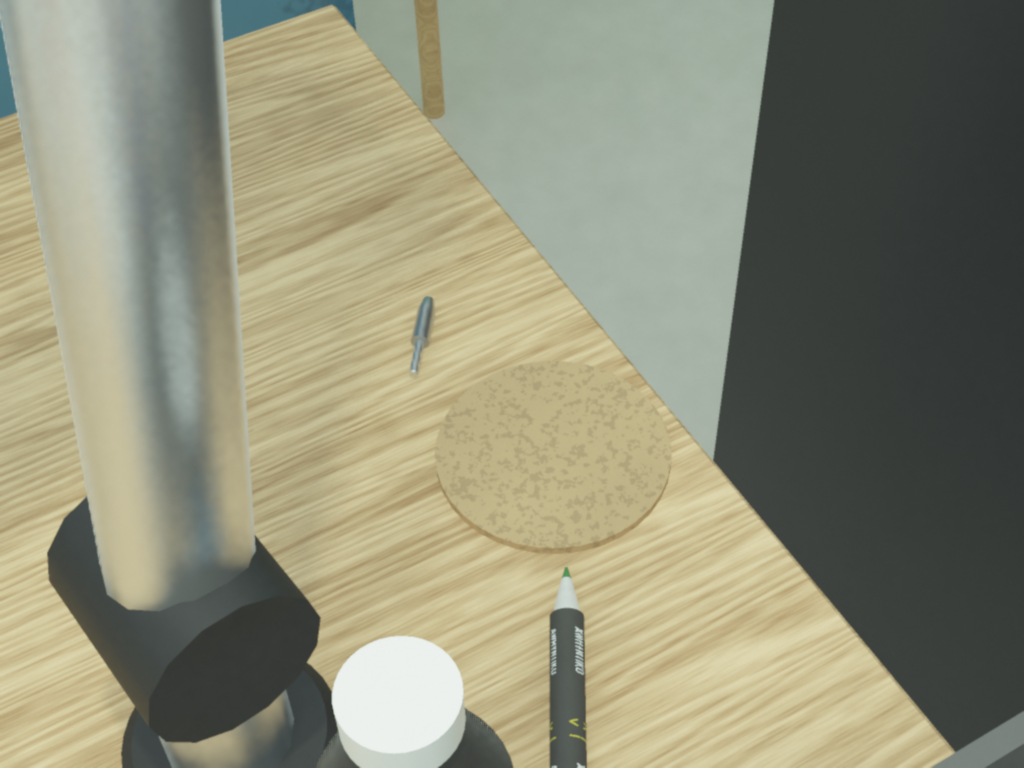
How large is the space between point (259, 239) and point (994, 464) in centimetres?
54.1

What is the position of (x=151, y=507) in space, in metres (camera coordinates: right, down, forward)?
(-0.087, 0.030, 0.364)

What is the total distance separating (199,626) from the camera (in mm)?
388

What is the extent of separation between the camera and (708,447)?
1563mm

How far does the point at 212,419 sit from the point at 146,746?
0.18 metres

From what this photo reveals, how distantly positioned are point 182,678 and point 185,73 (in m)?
0.18

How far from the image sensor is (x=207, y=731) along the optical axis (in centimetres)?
41.9

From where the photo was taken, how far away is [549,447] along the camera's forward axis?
0.60 meters

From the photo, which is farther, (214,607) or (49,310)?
(49,310)

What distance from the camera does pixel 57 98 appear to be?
28.3cm

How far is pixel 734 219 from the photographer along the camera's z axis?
1.78 meters

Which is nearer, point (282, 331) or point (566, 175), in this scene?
point (282, 331)

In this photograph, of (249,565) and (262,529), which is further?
(262,529)

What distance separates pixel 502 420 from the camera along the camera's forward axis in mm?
606

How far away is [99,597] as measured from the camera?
40.5 centimetres

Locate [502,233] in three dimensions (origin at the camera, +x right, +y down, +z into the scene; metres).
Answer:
(-0.004, -0.068, 0.682)

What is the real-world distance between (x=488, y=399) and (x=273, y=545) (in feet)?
0.35
